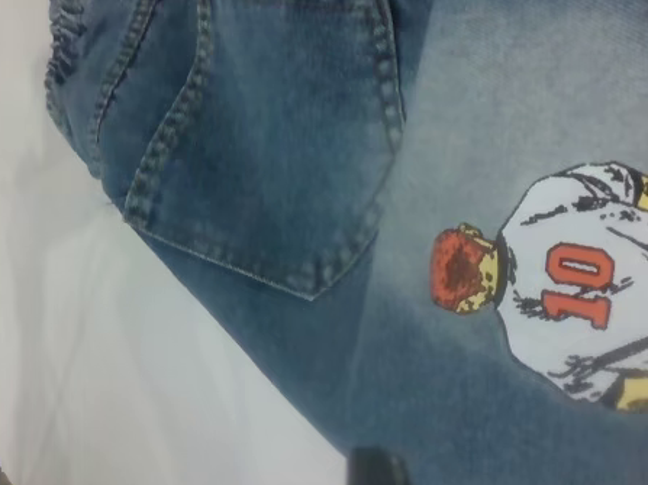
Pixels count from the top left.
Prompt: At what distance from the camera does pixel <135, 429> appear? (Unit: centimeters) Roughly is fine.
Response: The range from the camera to pixel <135, 429> is 48 cm.

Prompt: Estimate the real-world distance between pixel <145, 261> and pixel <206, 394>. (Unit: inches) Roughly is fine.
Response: The distance separating pixel <145, 261> and pixel <206, 394> is roughly 3 in.

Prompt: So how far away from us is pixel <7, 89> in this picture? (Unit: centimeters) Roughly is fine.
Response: Pixel <7, 89> appears at a camera distance of 63 cm.

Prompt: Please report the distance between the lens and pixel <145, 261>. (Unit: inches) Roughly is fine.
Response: The camera is separated from pixel <145, 261> by 18 in.

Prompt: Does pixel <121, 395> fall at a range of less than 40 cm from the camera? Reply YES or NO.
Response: NO.

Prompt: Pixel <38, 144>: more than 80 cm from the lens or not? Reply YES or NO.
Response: NO.

